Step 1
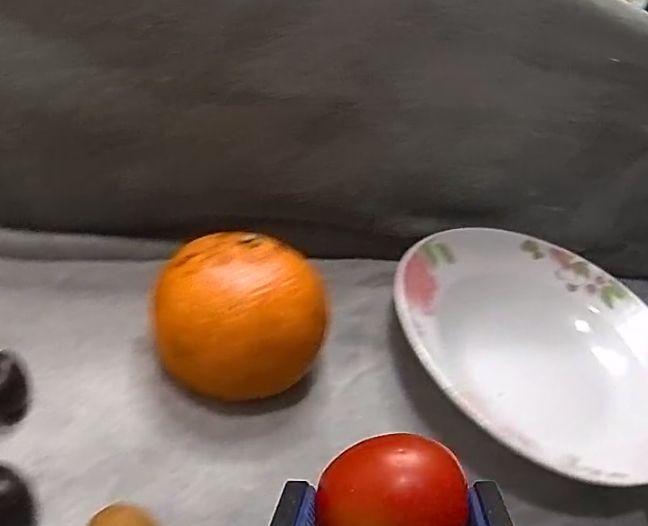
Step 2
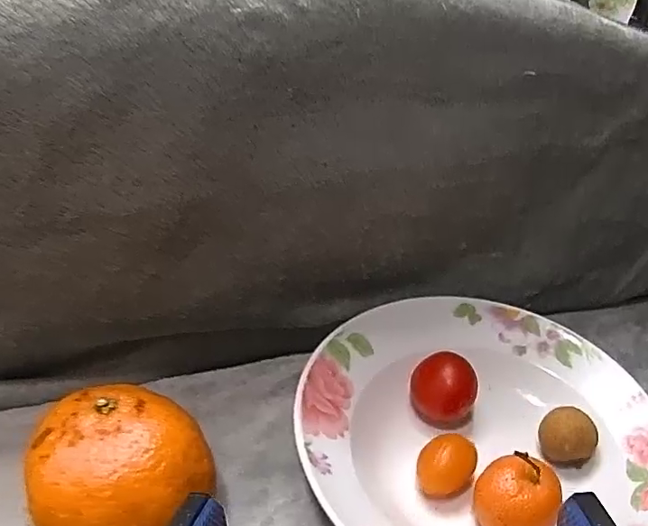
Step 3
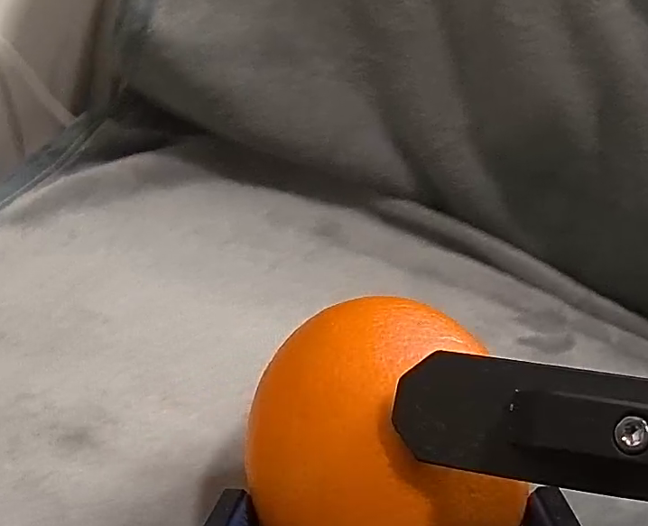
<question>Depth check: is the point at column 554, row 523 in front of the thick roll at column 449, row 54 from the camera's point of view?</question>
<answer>Yes</answer>
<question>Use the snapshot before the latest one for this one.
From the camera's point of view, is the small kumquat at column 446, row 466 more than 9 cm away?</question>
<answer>Yes</answer>
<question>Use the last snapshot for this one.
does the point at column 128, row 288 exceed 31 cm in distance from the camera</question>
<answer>No</answer>
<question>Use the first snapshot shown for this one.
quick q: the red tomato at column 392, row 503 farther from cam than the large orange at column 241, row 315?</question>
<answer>No</answer>
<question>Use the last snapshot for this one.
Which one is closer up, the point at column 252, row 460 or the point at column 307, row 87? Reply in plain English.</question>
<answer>The point at column 252, row 460 is closer.</answer>
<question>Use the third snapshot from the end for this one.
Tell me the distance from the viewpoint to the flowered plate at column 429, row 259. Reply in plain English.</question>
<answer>Approximately 28.9 cm.</answer>
